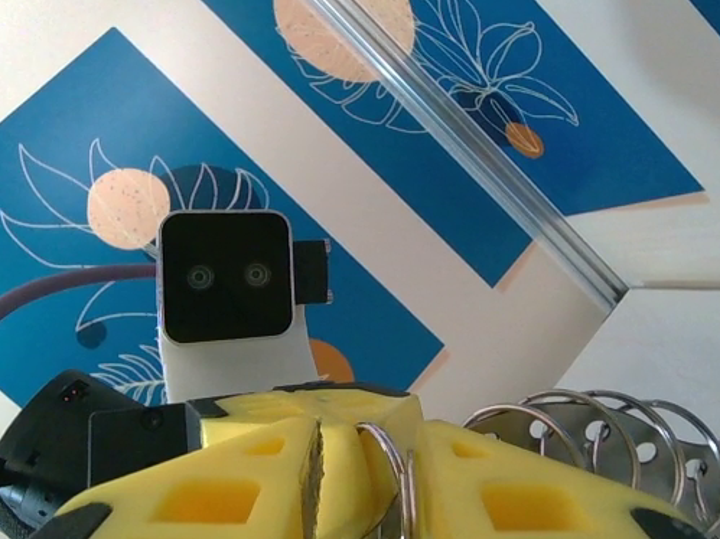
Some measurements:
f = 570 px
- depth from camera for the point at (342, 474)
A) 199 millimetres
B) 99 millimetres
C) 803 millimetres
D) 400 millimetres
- B)
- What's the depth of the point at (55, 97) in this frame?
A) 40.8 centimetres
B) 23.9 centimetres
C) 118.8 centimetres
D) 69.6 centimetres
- D)
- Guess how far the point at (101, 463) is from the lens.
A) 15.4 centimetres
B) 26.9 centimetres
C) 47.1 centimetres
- A)
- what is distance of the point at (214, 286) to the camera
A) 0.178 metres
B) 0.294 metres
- A)
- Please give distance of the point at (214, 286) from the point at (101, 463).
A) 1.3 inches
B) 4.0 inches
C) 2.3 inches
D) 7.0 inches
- C)
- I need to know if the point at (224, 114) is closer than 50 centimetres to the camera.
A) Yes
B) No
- B)
